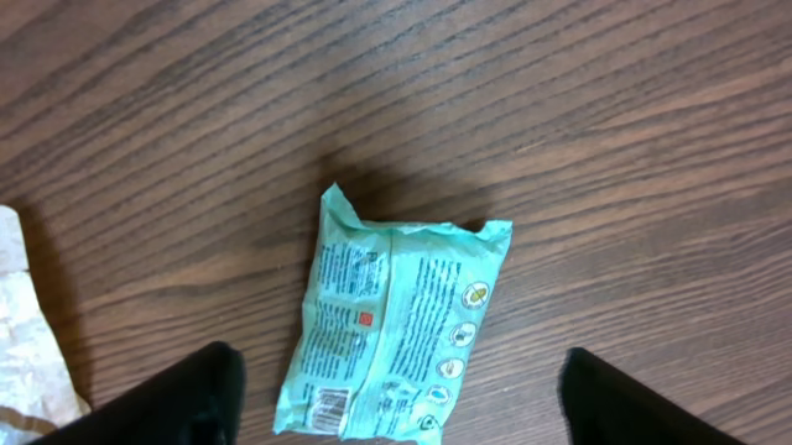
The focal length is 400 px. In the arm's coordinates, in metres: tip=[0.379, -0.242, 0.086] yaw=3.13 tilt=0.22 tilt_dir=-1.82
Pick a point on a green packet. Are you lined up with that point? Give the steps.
Green packet: pixel (402, 278)
Spot straight below the gripper: (386, 276)
Offset right in the picture ≈ 0.006 m
Offset up in the picture ≈ -0.001 m
Picture right, in the arm's axes = (cos(yaw), sin(yaw)) = (cos(3.13), sin(3.13)) = (-1.000, 0.012)
Picture up, in the arm's axes = (-sin(yaw), cos(yaw)) = (-0.012, -1.000)
Move = offset right × picture right + offset up × picture up = 0.006 × (-1.000, 0.012) + (-0.001) × (-0.012, -1.000) = (-0.006, 0.001) m
New position = tip + move = (0.379, -0.242) + (-0.006, 0.001) = (0.373, -0.241) m
Distance to move = √((-0.006)² + 0.001²) = 0.006 m
Lined up (within 0.02 m)? 0.006 < 0.02, so yes
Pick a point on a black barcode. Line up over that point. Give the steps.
Black barcode: pixel (328, 413)
Spot straight below the gripper: (386, 276)
Offset right in the picture ≈ -0.025 m
Offset up in the picture ≈ -0.071 m
Picture right, in the arm's axes = (cos(yaw), sin(yaw)) = (cos(3.13), sin(3.13)) = (-1.000, 0.012)
Picture up, in the arm's axes = (-sin(yaw), cos(yaw)) = (-0.012, -1.000)
Move = offset right × picture right + offset up × picture up = -0.025 × (-1.000, 0.012) + (-0.071) × (-0.012, -1.000) = (0.026, 0.071) m
New position = tip + move = (0.379, -0.242) + (0.026, 0.071) = (0.405, -0.171) m
Distance to move = √(0.026² + 0.071²) = 0.076 m
Lined up already (within 0.02 m)? 0.076 ≥ 0.02, so no
